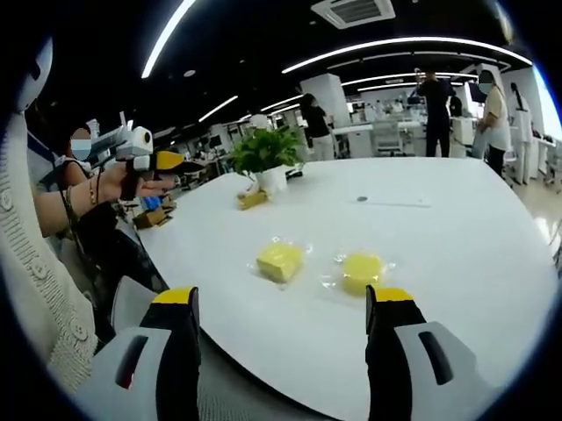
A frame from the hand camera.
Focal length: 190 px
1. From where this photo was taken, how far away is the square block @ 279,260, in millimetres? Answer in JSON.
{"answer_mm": 390}
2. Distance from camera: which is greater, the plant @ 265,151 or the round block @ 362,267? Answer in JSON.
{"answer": "plant"}
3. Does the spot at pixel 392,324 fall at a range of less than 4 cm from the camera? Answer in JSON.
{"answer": false}
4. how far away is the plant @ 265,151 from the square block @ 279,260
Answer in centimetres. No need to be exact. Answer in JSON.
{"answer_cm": 49}
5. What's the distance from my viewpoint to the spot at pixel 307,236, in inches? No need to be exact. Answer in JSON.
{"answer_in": 20}
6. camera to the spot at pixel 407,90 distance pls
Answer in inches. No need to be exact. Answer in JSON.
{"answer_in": 164}
